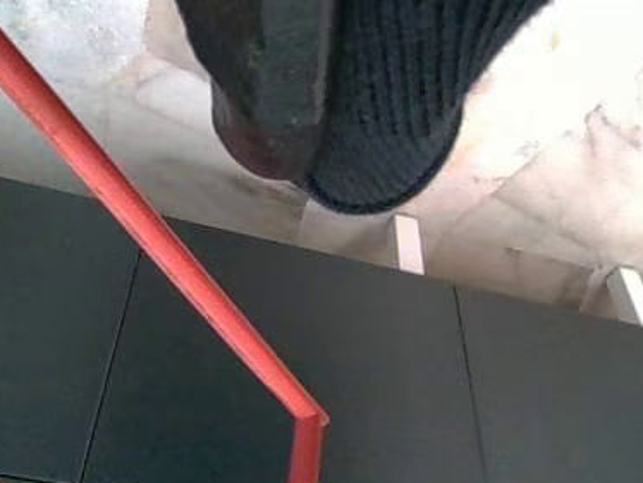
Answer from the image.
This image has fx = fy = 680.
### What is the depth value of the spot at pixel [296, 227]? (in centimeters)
About 104.6 cm.

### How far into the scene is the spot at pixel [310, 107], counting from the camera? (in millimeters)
73 mm or so.

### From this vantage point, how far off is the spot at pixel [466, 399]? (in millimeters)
Approximately 755 mm.

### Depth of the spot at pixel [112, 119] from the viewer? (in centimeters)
91.9 cm or so.

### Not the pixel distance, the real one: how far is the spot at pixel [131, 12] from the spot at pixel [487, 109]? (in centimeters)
Estimated: 47.0 cm.

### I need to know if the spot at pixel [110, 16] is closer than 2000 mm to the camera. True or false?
True

